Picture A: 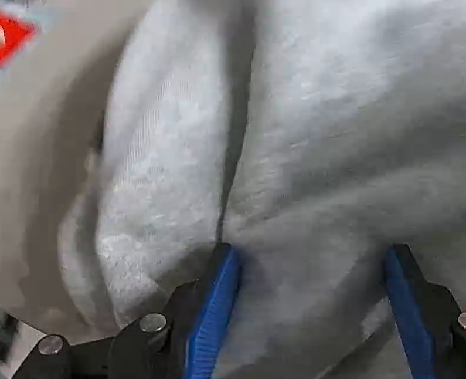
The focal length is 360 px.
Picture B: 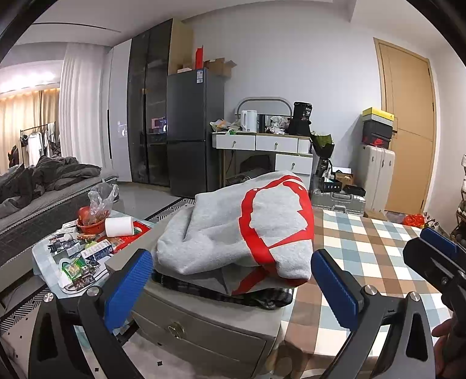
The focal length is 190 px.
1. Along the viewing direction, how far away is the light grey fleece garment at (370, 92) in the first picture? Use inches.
4.3 inches.
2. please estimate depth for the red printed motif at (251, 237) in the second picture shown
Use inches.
9.5 inches.
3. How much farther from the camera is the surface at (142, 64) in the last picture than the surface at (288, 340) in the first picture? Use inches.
62.7 inches.
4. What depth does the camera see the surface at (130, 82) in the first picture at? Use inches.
4.7 inches.
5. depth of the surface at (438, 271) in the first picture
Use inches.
4.0 inches.
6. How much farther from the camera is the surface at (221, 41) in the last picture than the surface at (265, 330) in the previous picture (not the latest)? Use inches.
64.1 inches.
